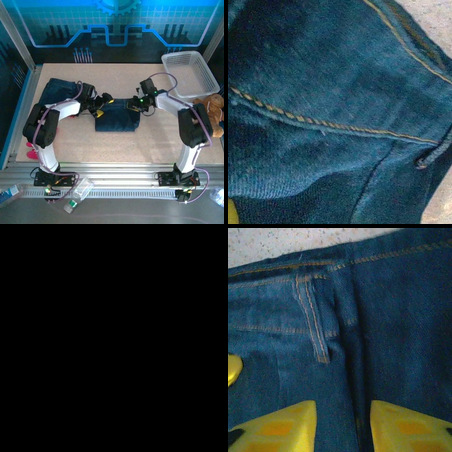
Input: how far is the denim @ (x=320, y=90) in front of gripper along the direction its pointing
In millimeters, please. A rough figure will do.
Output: 30 mm
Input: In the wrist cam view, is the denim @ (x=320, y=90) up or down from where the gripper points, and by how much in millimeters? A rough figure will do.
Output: 34 mm up
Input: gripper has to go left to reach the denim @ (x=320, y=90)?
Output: yes
